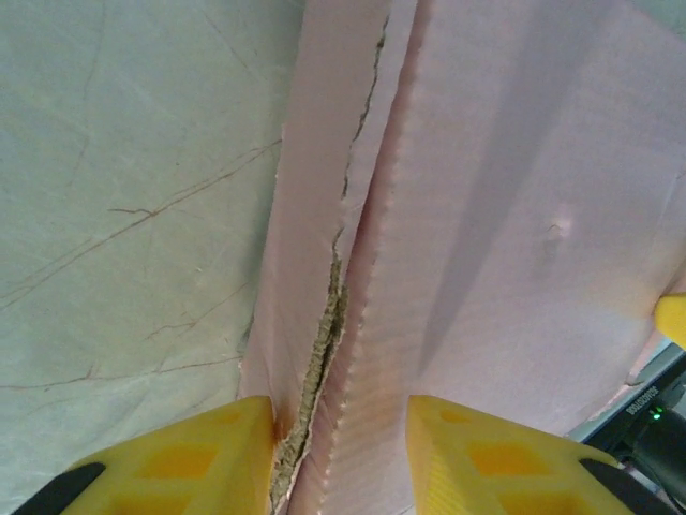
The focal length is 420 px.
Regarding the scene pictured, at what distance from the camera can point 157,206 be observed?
3.30 inches

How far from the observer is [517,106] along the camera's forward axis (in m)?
0.083

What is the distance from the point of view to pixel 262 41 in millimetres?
81

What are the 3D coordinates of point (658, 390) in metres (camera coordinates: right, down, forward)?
(0.298, 0.121, 0.386)

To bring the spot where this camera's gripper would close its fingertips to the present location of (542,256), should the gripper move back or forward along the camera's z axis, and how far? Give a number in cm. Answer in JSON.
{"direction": "forward", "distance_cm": 2.1}

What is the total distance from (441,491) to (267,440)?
0.034m

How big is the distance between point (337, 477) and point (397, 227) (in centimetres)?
5.6

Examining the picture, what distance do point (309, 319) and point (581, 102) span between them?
80 millimetres

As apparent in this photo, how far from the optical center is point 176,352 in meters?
0.100

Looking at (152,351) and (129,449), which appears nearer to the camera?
(129,449)

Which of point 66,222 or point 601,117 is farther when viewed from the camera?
point 601,117

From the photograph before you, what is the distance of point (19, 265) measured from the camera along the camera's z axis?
7.5 cm

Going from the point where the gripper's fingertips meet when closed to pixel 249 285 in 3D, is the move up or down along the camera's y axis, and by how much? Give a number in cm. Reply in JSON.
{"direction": "up", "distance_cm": 2.9}

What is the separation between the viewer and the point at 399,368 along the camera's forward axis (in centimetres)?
9.0

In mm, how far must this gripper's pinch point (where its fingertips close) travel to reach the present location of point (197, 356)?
39

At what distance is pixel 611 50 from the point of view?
0.315ft

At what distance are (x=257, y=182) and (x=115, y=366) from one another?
0.170 feet

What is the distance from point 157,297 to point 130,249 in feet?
0.042

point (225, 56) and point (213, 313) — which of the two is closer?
point (225, 56)

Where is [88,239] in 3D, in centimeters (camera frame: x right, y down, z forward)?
(-4.7, -0.4, 8.0)

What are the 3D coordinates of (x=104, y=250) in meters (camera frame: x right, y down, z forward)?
(-0.046, -0.002, 0.082)

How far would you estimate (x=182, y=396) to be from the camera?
10.7cm

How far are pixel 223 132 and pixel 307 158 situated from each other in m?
0.021

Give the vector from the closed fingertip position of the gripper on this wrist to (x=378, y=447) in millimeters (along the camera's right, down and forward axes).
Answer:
(9, 8, 3)

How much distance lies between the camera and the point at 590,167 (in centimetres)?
11.1
